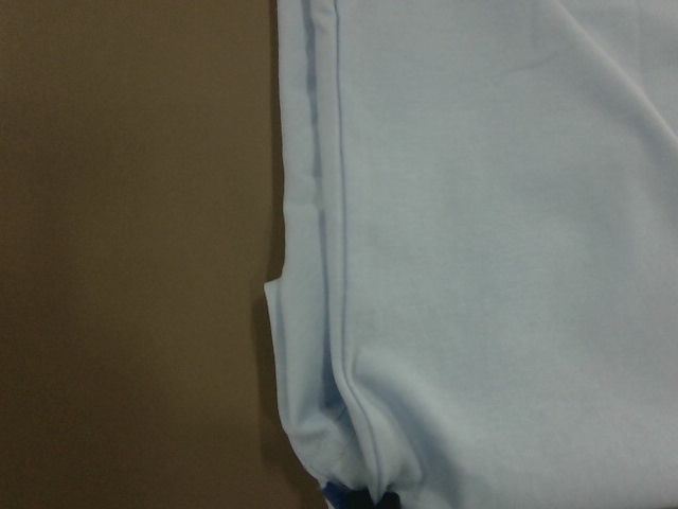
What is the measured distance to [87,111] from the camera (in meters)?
0.200

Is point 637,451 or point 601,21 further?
point 601,21

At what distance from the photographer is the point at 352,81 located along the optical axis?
0.690 ft

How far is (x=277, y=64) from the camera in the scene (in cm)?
21.2

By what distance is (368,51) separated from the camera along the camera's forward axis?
0.216 metres

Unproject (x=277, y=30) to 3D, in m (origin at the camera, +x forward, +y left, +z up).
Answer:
(0.216, 0.027, 0.100)

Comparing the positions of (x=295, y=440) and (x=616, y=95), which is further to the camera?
(x=616, y=95)

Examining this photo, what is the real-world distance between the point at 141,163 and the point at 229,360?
0.086 m

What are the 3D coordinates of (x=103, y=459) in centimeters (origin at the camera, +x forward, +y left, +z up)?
(16.9, 8.1, -6.9)

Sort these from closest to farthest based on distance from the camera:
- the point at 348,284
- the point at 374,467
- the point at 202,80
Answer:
the point at 374,467 < the point at 348,284 < the point at 202,80

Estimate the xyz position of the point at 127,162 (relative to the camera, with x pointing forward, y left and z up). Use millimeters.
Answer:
(196, 84, 38)

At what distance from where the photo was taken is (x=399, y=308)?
7.38 inches

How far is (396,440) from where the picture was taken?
171 mm

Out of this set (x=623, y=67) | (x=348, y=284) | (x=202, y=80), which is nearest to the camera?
(x=348, y=284)

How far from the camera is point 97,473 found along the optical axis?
16.7cm

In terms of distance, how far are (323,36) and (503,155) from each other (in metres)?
0.093

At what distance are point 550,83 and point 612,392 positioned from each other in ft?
0.448

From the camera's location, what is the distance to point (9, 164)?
0.633ft

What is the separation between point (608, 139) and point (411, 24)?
0.102 metres

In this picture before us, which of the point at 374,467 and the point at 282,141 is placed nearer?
the point at 374,467

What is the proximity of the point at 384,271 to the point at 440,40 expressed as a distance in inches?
4.38

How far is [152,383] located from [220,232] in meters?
0.061

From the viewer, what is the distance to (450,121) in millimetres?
214
